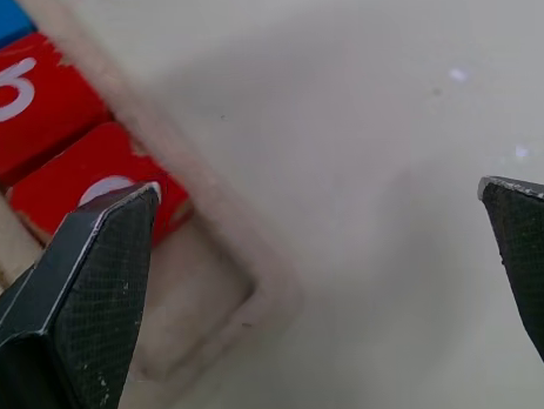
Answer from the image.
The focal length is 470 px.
Q1. Where along the depth axis is point (498, 208), counting from the camera?
A1. Approx. 98 millimeters.

Q2. Need the closer of point (236, 401) and point (121, 314) to the camera.
A2. Point (121, 314).

Q3. Does point (408, 199) fall at a range of less than 100 millimeters from the camera?
A3. No.

Q4. nearer the camera? point (188, 364) or point (253, 129)
A4. Point (188, 364).

Q5. I want to know how far point (509, 267) is from the camera.
A5. Approx. 95 millimeters.

